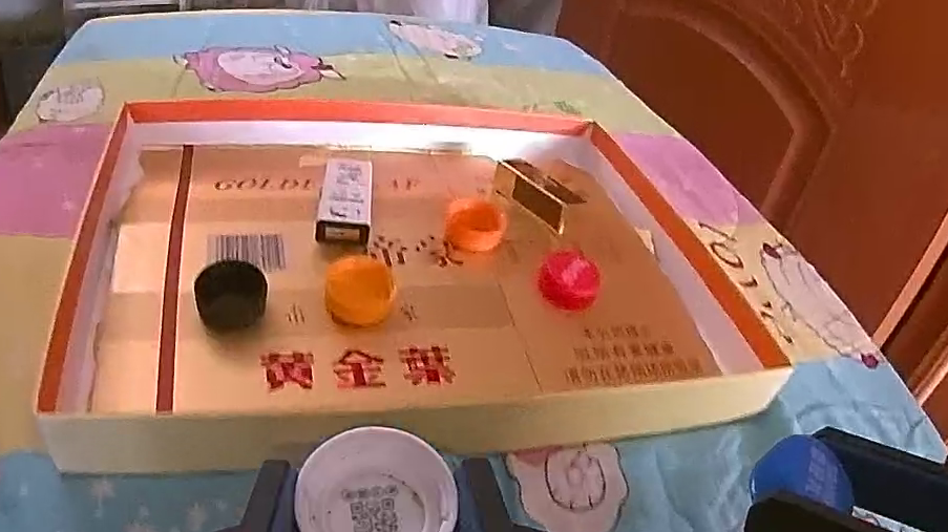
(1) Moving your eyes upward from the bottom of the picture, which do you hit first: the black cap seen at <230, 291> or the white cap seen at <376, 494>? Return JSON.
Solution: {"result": "the white cap"}
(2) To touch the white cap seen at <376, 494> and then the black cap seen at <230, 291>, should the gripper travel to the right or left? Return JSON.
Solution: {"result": "left"}
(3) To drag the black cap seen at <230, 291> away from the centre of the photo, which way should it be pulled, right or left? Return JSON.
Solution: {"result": "left"}
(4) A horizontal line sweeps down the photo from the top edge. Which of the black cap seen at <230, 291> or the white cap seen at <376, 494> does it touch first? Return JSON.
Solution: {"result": "the black cap"}
